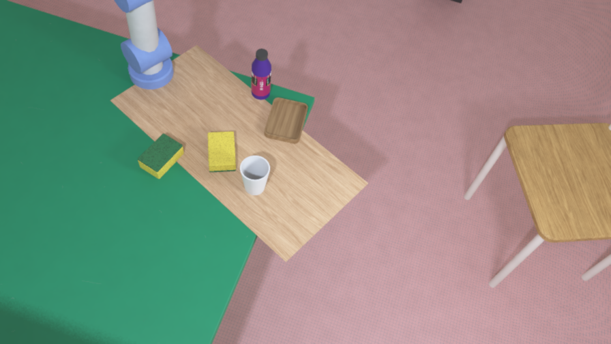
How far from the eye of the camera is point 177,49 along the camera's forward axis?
8.528ft

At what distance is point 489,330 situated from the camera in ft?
6.596

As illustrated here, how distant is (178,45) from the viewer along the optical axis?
261.3cm

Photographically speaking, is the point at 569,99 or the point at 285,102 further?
the point at 569,99

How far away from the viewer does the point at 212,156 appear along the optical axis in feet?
4.430

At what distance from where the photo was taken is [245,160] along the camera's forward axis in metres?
1.294

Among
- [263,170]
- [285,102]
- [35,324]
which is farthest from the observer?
[285,102]

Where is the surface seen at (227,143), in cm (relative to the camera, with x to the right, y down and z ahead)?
(-19.4, -7.0, 137.4)

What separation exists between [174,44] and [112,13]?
1.179 feet

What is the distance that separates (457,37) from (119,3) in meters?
1.984

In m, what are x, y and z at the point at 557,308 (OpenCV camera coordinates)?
(0.946, 0.511, 2.079)

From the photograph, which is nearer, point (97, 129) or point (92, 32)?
point (97, 129)

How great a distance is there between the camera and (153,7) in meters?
1.298

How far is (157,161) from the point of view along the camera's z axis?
4.342ft

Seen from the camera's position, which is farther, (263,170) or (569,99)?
(569,99)

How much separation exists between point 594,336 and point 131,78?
1.833 metres

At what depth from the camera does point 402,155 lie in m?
2.388

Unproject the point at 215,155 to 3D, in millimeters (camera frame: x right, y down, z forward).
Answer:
(-219, -41, 1353)

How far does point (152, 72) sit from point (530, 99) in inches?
73.90

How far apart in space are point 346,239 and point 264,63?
0.966 metres

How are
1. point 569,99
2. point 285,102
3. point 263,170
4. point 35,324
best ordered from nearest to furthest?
point 35,324 → point 263,170 → point 285,102 → point 569,99

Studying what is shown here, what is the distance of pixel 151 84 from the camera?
1.462 m

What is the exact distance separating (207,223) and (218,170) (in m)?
0.142
